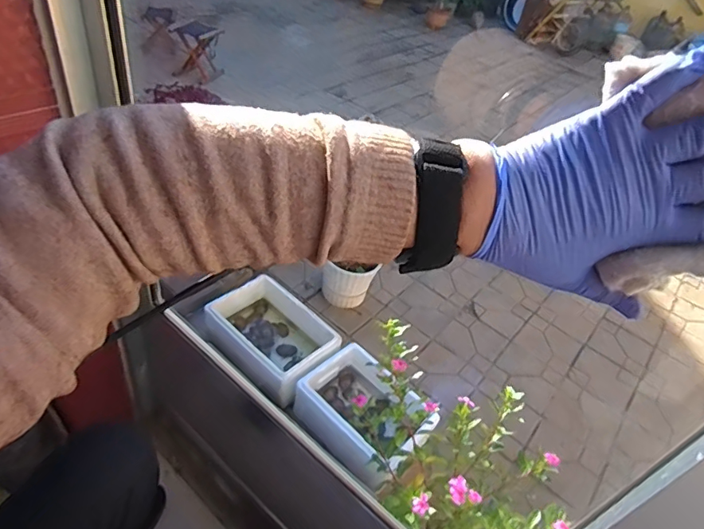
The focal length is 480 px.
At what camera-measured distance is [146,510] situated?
63.3 cm

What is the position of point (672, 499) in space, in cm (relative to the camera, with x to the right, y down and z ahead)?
(19.9, 14.6, 29.7)

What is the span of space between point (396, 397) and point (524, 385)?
80.0 centimetres

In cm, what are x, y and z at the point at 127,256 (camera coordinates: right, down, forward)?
(-10.9, -0.4, 23.1)

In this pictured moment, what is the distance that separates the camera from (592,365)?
188.0 centimetres

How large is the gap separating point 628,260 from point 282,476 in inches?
36.74

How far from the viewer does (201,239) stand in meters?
0.239

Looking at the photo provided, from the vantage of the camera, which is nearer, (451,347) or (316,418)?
(316,418)

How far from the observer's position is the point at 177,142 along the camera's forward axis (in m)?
0.227

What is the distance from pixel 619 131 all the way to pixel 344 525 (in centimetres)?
93.8

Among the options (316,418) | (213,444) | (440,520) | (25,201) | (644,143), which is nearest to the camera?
(25,201)

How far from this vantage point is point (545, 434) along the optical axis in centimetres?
164.9

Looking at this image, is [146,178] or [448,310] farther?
[448,310]

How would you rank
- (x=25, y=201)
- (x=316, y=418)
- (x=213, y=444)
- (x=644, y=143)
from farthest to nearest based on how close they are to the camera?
(x=316, y=418) → (x=213, y=444) → (x=644, y=143) → (x=25, y=201)

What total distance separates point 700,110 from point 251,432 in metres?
1.020

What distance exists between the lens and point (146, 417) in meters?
1.108

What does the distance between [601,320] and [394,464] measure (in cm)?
124.1

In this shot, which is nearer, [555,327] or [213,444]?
[213,444]

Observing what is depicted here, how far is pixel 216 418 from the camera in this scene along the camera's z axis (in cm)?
109.8

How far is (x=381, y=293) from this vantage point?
2.000m

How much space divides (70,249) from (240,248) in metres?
0.077

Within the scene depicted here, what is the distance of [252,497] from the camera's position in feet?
3.314

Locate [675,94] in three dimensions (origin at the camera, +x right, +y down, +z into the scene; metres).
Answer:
(0.162, -0.085, 0.240)
